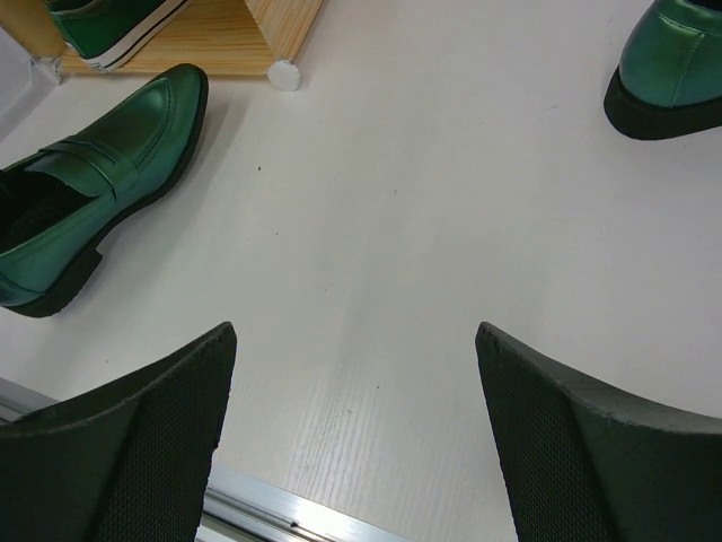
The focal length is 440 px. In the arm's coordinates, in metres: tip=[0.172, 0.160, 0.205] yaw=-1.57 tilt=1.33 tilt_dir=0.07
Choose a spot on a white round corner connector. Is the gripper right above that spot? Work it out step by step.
White round corner connector: pixel (284, 76)
Where the gripper would land: (430, 414)
Error right in the image ~ -0.131 m
Error up in the image ~ 0.364 m
Image right, in the arm's axes = (cos(yaw), sin(yaw)) = (cos(-1.57), sin(-1.57)) = (0.001, -1.000)
Image up, in the arm's axes = (-sin(yaw), cos(yaw)) = (1.000, 0.001)
Move = error right * image right + error up * image up = -0.131 * (0.001, -1.000) + 0.364 * (1.000, 0.001) = (0.364, 0.131) m
Goal = tip + move = (0.172, 0.160) + (0.364, 0.131) = (0.536, 0.291) m
Length of the move = sqrt(0.364**2 + 0.131**2) = 0.387 m
Lined up (within 0.02 m)? 0.387 >= 0.02, so no
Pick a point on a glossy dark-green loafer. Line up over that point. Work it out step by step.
Glossy dark-green loafer: pixel (65, 194)
Where the gripper would land: (430, 414)
Error right in the image ~ -0.304 m
Error up in the image ~ 0.191 m
Image right, in the arm's axes = (cos(yaw), sin(yaw)) = (cos(-1.57), sin(-1.57)) = (0.001, -1.000)
Image up, in the arm's axes = (-sin(yaw), cos(yaw)) = (1.000, 0.001)
Move = error right * image right + error up * image up = -0.304 * (0.001, -1.000) + 0.191 * (1.000, 0.001) = (0.191, 0.304) m
Goal = tip + move = (0.172, 0.160) + (0.191, 0.304) = (0.363, 0.464) m
Length of the move = sqrt(0.191**2 + 0.304**2) = 0.359 m
Lined up before the move (within 0.02 m)? 0.359 >= 0.02, so no
